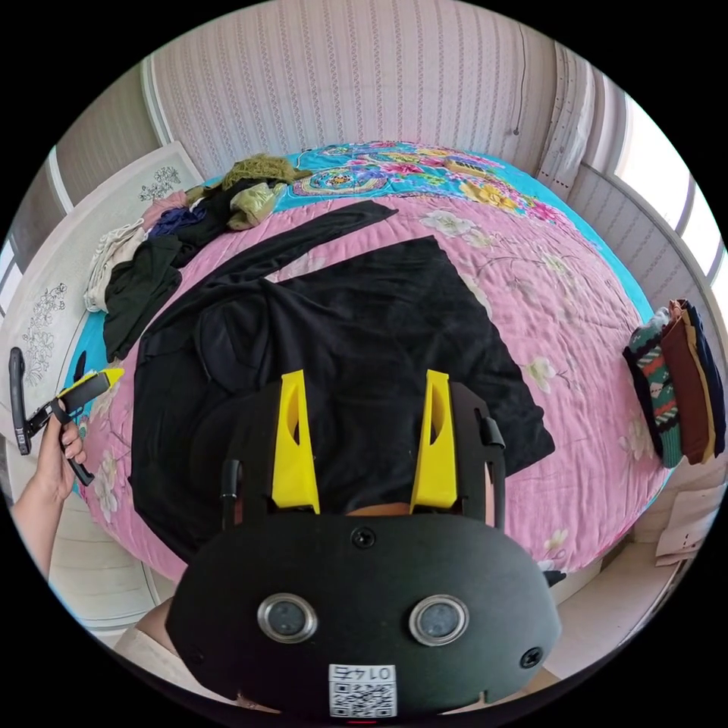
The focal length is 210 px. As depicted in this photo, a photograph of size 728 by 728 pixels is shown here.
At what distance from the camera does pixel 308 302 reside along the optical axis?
0.37 m

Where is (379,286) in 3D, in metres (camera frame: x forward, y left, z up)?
(0.389, -0.027, 0.162)

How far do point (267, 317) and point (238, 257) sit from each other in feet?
0.86

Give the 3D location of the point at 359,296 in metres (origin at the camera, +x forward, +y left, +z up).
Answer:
(0.383, 0.012, 0.138)

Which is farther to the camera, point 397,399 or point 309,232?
point 309,232

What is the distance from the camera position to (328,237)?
452 millimetres

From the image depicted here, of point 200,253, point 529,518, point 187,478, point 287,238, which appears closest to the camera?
point 529,518

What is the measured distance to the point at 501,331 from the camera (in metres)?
0.34

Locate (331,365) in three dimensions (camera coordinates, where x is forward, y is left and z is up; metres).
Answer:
(0.326, 0.053, 0.007)

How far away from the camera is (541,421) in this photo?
0.25 metres

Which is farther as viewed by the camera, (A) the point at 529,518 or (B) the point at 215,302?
(B) the point at 215,302

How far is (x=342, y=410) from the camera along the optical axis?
11.71 inches

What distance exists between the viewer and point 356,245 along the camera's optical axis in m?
0.45

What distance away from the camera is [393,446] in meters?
0.27

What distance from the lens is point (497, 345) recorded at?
0.32 m

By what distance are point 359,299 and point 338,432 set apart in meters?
0.24

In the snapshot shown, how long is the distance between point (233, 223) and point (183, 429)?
0.67 metres

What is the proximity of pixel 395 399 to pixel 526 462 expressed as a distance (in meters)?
0.22

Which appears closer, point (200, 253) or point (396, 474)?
point (396, 474)

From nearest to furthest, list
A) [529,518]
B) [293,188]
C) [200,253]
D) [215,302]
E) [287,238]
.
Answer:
[529,518] < [215,302] < [287,238] < [200,253] < [293,188]

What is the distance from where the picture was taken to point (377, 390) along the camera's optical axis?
0.31 meters

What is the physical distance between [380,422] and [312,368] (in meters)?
0.13

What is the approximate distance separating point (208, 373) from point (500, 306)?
1.830 ft
